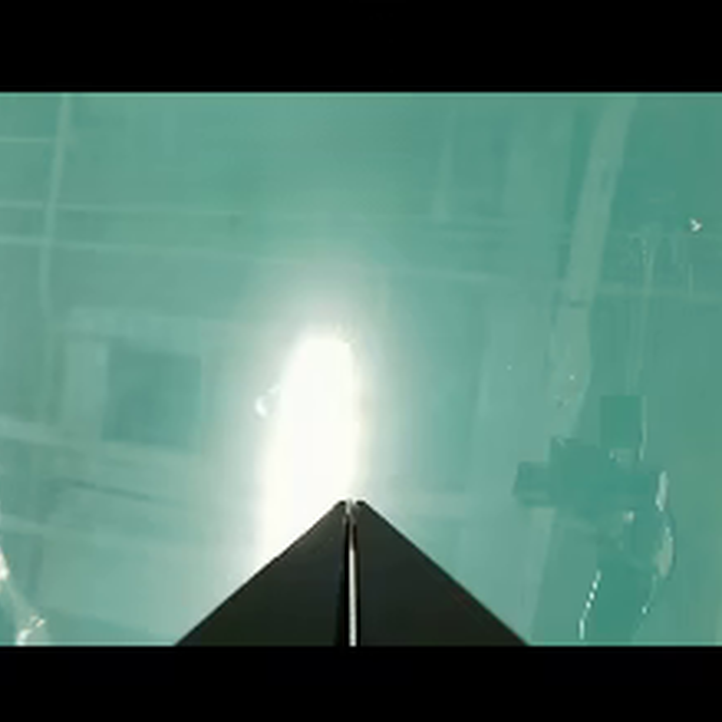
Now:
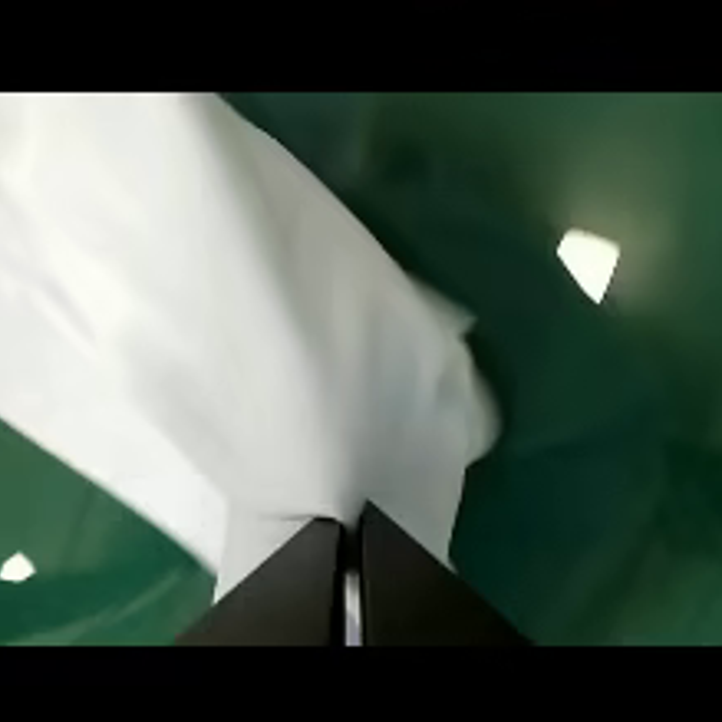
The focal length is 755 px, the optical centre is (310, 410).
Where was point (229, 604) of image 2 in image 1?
on the gripper
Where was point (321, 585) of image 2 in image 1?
on the gripper
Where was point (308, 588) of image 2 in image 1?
on the gripper
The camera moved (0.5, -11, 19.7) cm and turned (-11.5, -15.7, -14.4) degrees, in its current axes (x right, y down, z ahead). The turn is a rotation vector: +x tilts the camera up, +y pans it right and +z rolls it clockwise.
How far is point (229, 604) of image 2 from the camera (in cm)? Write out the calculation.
Match in image 1: it moves with the camera, so can't triangulate
Estimated depth ~ 11.8 cm
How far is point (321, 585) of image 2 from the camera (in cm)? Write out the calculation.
Match in image 1: it moves with the camera, so can't triangulate
Estimated depth ~ 12.3 cm
